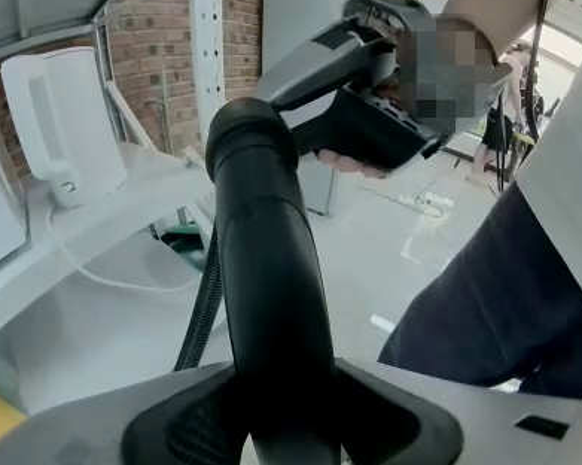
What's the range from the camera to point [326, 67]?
Its depth is about 130mm.
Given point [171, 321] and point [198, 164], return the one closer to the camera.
Point [198, 164] is closer.
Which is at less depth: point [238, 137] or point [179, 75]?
Point [238, 137] is in front.
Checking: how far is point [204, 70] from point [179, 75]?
Straight line: 745mm.
